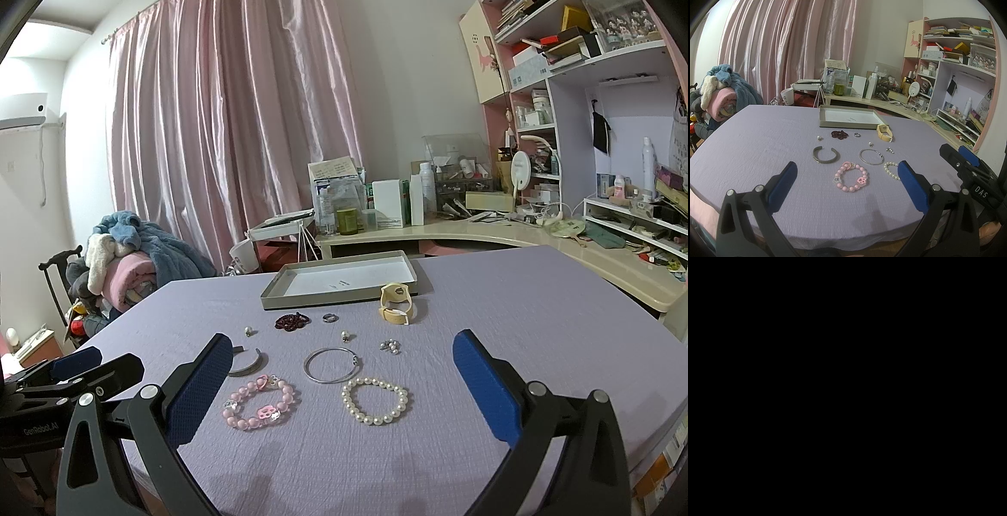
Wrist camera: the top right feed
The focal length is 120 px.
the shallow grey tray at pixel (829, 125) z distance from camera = 45.7 cm
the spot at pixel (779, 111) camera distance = 52.4 cm
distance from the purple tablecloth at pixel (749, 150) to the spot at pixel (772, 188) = 31.3 cm
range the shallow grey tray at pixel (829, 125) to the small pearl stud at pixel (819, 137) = 8.9 cm
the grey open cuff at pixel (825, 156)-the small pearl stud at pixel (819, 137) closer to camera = The grey open cuff
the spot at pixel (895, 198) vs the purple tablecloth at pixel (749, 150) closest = The spot at pixel (895, 198)
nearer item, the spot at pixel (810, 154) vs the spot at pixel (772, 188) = The spot at pixel (772, 188)
